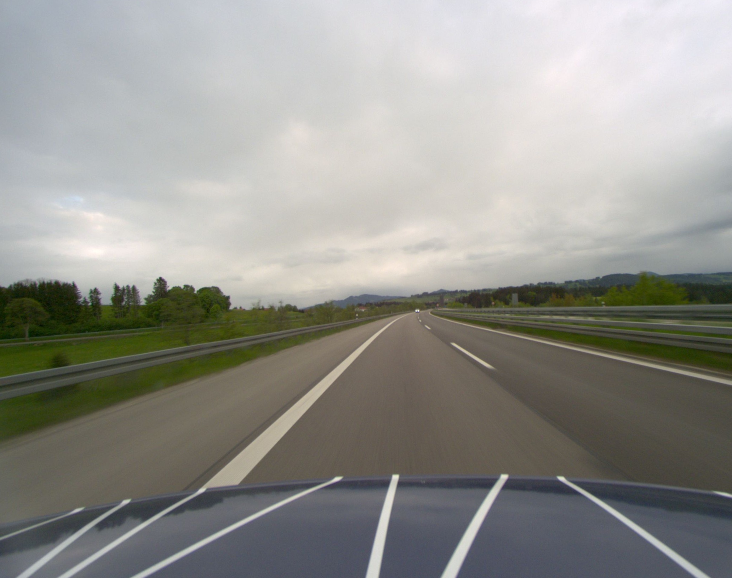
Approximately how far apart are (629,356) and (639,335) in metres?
0.72

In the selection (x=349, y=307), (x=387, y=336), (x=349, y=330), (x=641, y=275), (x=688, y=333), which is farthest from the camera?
(x=349, y=307)

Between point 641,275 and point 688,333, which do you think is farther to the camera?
point 641,275

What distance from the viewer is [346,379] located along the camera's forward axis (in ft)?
25.7

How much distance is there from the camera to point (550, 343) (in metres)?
12.6

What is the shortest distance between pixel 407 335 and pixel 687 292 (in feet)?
141

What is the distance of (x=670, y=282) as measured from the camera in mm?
38091

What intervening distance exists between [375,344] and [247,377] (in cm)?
788

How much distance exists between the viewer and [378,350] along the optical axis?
13.2 meters

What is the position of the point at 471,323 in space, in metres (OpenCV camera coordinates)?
(10.13, 3.32, 29.80)

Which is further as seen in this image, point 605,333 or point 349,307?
point 349,307

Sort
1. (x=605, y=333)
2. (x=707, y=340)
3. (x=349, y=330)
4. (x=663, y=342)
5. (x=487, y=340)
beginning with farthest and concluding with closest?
1. (x=349, y=330)
2. (x=487, y=340)
3. (x=605, y=333)
4. (x=663, y=342)
5. (x=707, y=340)

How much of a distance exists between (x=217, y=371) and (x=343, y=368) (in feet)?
11.9

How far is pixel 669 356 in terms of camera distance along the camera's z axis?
724 centimetres

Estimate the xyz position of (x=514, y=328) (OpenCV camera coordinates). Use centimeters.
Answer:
(894, 236, 1844)

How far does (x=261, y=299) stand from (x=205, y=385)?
2219 cm

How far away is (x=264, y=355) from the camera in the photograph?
12852 millimetres

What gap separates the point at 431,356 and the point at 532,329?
8.43 metres

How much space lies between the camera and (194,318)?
29.6 meters

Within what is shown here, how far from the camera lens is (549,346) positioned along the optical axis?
11.7 metres

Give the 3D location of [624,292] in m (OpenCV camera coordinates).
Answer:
(37.45, 0.43, 43.47)

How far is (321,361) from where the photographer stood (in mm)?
10822

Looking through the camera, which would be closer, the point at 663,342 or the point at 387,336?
the point at 663,342
